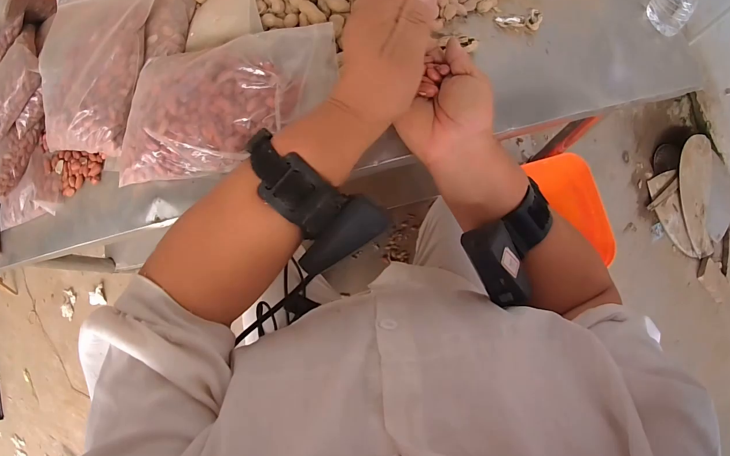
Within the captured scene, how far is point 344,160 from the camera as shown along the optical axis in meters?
0.23

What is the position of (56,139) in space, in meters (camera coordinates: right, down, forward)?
(-0.357, -0.093, 0.286)

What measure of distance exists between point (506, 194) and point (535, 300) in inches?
3.39

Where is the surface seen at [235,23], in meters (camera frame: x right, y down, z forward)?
(-0.137, -0.221, 0.320)

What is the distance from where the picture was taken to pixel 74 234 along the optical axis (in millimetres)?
316

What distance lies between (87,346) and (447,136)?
1.020 feet

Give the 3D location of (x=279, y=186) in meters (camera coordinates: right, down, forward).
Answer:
(-0.054, -0.026, 0.220)

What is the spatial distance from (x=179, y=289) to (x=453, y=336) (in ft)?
0.61

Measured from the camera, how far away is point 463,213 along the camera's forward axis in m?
0.27

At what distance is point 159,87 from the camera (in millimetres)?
284

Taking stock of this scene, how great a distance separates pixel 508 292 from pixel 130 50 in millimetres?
433

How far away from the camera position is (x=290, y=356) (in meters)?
0.22

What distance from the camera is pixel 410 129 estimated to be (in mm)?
267

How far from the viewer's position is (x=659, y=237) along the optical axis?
1.13 m

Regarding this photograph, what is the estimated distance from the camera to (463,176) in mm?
256

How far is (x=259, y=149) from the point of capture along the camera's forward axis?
0.752 feet

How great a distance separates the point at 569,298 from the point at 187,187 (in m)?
0.37
